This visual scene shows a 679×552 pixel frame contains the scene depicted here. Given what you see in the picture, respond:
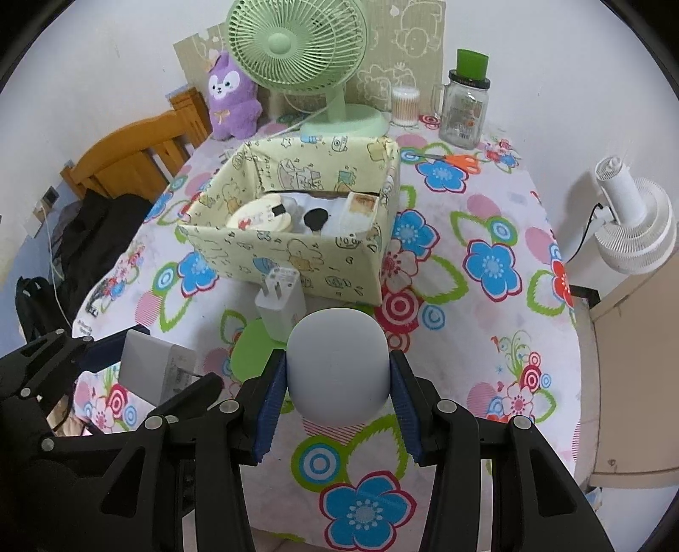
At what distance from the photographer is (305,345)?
11.3 cm

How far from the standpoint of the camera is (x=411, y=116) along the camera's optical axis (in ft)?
1.35

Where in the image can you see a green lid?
(472, 65)

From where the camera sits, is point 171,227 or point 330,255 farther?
point 171,227

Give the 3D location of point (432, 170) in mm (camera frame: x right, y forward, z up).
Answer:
(148, 357, 188)

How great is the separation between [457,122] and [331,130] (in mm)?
224

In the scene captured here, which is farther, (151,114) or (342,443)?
(151,114)

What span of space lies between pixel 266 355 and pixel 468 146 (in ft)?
1.51

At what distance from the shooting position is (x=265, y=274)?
0.26 metres

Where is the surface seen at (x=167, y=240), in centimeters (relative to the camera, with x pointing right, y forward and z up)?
(-27.8, 35.5, 8.3)

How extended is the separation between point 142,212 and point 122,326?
0.72 metres

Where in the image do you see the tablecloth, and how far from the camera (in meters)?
[487, 305], 0.248 meters

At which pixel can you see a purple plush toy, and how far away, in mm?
[231,97], 394 mm

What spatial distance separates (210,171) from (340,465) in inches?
20.52

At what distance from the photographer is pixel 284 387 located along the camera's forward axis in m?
0.11

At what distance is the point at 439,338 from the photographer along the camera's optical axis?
24.0cm

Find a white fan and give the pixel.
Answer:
[632,221]

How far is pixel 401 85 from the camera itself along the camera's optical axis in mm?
412

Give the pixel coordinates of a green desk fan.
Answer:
(297, 46)

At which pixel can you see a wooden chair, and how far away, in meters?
(135, 161), 0.613 meters

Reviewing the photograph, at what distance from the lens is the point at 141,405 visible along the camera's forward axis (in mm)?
235

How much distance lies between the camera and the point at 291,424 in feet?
0.72

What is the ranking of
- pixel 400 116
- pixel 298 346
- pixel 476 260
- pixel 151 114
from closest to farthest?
pixel 298 346, pixel 476 260, pixel 400 116, pixel 151 114
